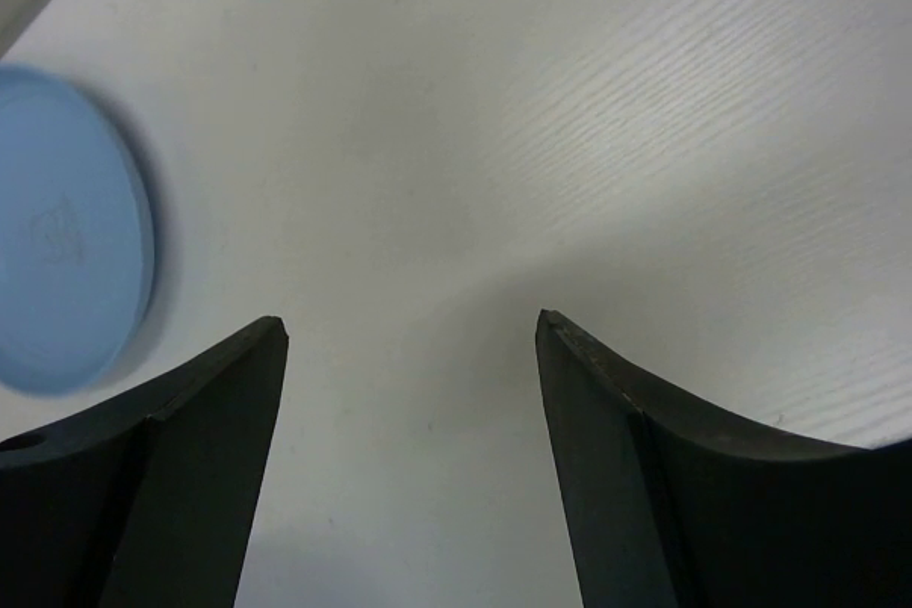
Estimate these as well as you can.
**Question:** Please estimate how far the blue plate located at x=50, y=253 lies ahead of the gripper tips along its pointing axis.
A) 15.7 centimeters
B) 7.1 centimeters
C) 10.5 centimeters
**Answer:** A

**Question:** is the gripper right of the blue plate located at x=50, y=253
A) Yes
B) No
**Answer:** A

